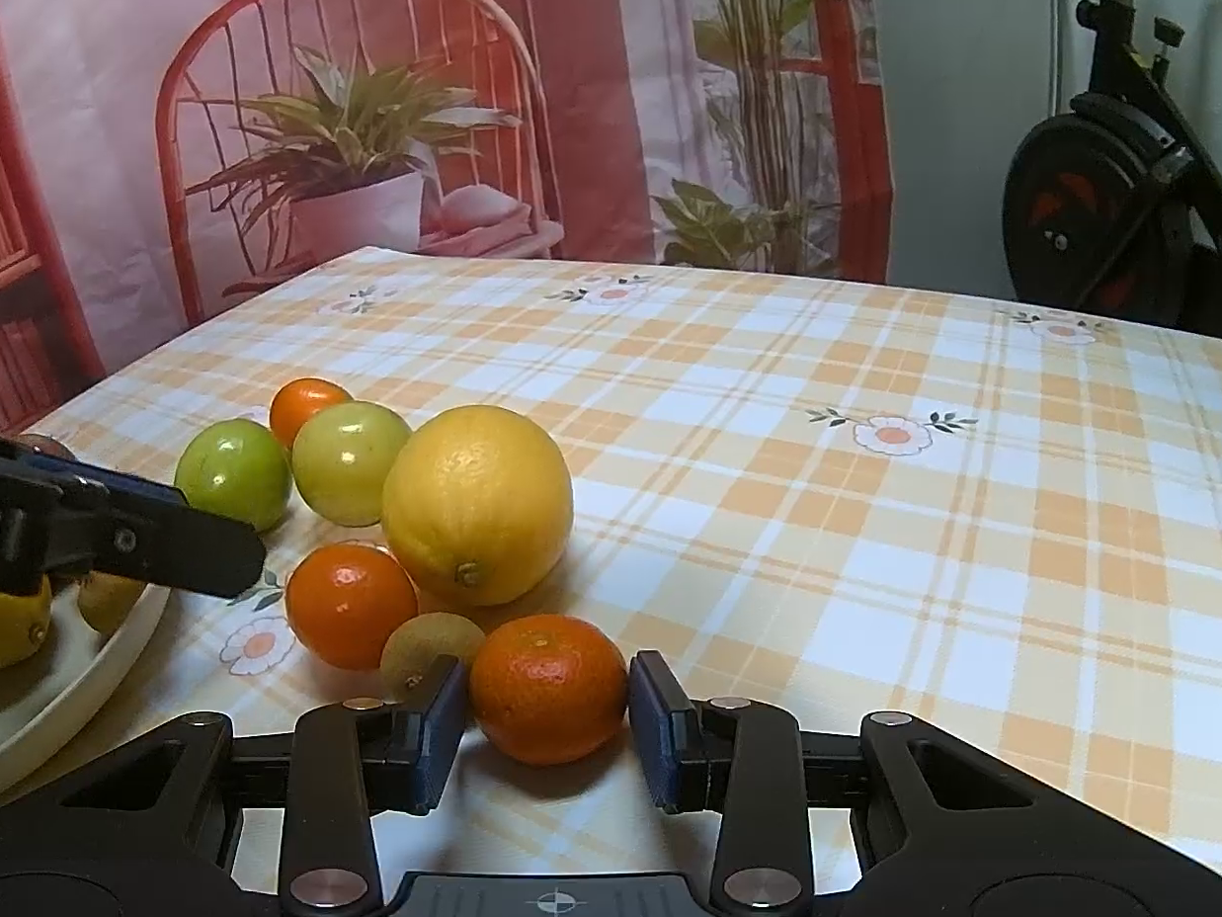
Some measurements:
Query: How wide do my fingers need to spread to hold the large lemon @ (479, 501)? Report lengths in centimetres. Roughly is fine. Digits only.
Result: 5
